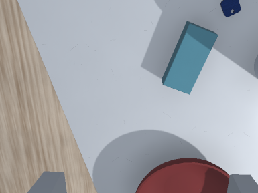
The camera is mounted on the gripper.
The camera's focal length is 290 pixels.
For the arm to point straight at the key located at (228, 0), its up/down shift in the gripper's own frame is 0.038 m up.
Centering the tool tip on the key located at (228, 0) calls for a sideways translation of 0.089 m to the right.
Relative to my fingers, the block located at (189, 57) is on my right.
Moving straight along its axis, the tool tip reaches the level of the block located at (189, 57) after 0.253 m.
